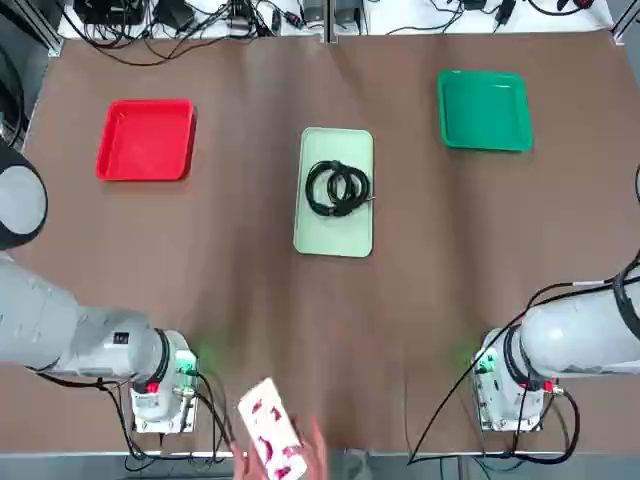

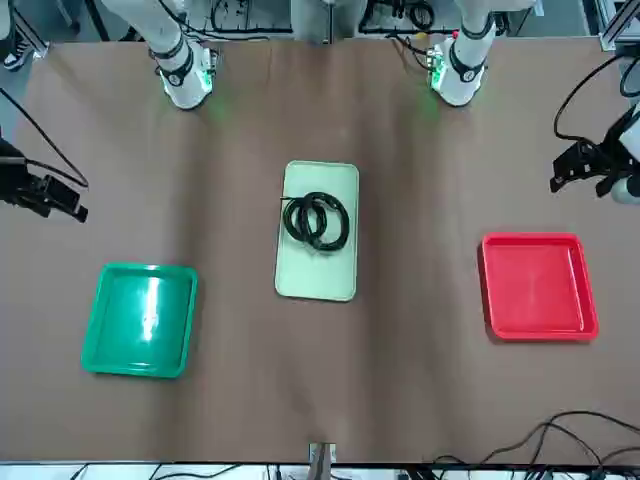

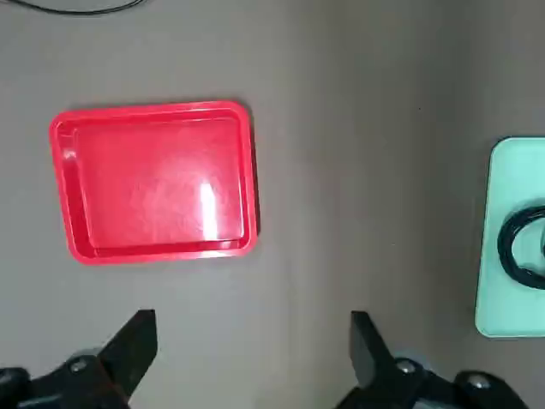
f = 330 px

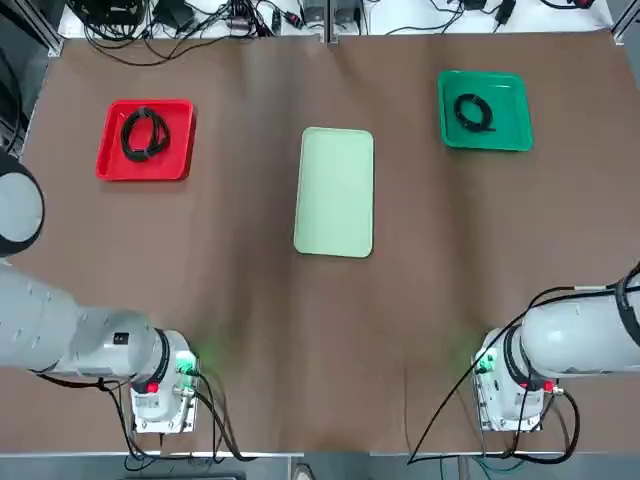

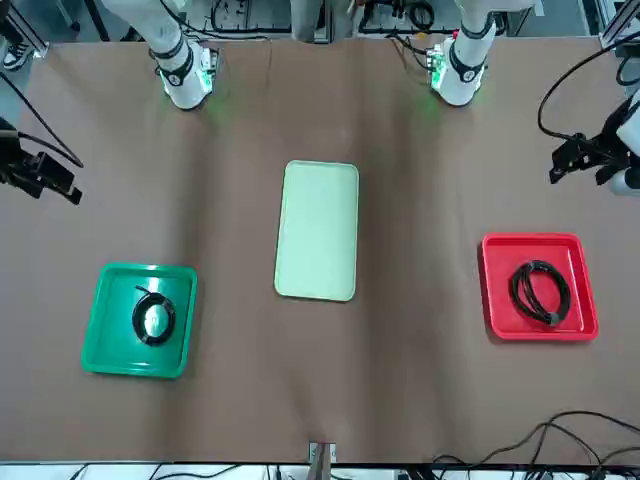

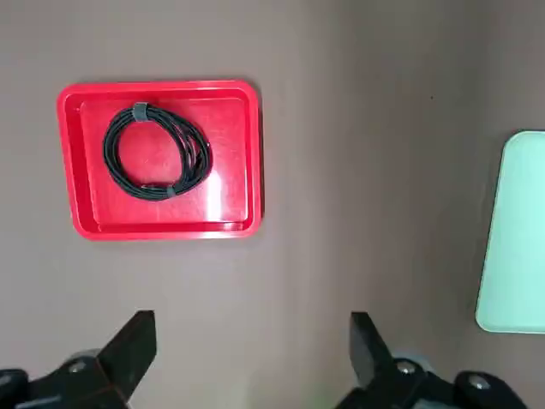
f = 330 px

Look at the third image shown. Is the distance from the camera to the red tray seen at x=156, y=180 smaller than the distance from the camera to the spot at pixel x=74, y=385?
nope
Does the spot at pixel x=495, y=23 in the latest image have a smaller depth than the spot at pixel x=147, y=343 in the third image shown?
nope
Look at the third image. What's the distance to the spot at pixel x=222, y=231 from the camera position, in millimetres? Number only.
597
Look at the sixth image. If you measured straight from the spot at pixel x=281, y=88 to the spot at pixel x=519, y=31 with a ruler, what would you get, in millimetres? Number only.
401
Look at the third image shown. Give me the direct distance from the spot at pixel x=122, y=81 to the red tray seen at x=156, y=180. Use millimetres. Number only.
175
